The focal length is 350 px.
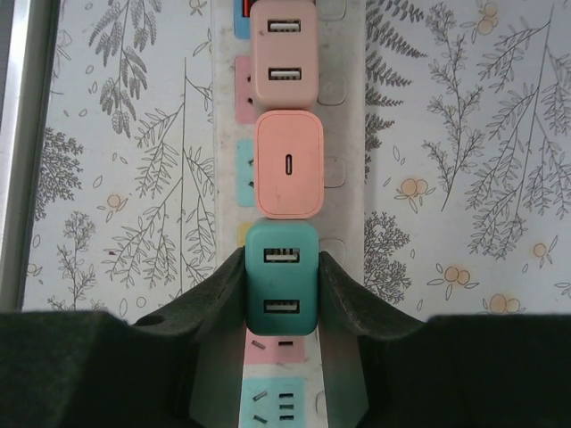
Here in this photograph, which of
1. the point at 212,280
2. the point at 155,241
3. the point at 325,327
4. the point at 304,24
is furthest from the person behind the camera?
the point at 155,241

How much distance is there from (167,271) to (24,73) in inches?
5.51

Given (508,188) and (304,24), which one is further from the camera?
(508,188)

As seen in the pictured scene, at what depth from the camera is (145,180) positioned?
0.21 m

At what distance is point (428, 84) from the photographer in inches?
8.23

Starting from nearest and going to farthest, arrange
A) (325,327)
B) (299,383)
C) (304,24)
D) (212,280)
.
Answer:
(325,327)
(212,280)
(304,24)
(299,383)

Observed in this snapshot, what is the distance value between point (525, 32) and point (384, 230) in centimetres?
14.6

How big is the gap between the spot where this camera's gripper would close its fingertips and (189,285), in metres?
0.09

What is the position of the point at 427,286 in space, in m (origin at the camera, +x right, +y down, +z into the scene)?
(0.088, 0.046, 0.219)

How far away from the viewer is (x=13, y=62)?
198 millimetres

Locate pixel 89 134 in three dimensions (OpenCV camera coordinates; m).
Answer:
(-0.115, -0.046, 0.202)

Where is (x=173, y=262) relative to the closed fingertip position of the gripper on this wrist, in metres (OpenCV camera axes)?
(-0.067, 0.011, 0.061)

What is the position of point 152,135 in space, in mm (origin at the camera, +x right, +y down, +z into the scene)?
(-79, -45, 204)

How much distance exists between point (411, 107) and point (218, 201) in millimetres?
128

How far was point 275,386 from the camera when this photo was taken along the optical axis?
187 millimetres

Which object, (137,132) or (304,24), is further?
(137,132)

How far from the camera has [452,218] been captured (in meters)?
0.22

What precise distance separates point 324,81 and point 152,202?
12.0cm

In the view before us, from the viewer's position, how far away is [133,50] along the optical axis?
0.20 meters

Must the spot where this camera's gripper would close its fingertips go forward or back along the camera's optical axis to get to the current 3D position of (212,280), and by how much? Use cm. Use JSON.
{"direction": "back", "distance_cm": 4.5}

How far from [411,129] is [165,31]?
0.509ft

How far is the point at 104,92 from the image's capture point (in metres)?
0.20

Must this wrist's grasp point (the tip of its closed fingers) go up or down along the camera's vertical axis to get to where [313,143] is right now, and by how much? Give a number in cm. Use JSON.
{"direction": "up", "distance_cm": 4.6}

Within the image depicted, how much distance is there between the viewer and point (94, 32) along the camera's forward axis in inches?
7.81

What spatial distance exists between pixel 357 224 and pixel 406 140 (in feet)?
0.22

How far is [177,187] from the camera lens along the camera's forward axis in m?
0.21

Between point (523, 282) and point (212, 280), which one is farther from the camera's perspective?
point (523, 282)
